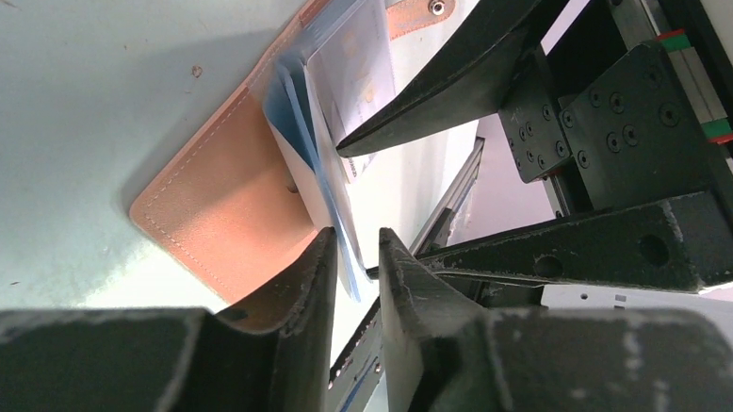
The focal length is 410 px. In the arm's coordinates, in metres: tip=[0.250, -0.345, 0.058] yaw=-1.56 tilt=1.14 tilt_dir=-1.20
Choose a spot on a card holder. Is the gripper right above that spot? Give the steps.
Card holder: at (219, 190)
Going straight down, the gripper lands at: (249, 202)
Gap right in the image ≈ -0.015 m
Gap up in the image ≈ 0.014 m
Image right, in the arm's axes = (cos(yaw), sin(yaw)) = (cos(-1.56), sin(-1.56)) = (0.011, -1.000)
Image up, in the arm's axes = (-sin(yaw), cos(yaw)) = (1.000, 0.011)
Move = gap right * image right + gap up * image up = -0.015 * (0.011, -1.000) + 0.014 * (1.000, 0.011) = (0.014, 0.015) m
Target = tip + move = (0.250, -0.345) + (0.014, 0.015) = (0.264, -0.330) m
Length of the move = sqrt(0.014^2 + 0.015^2) = 0.021 m
Lined up (within 0.02 m)? 0.021 >= 0.02, so no
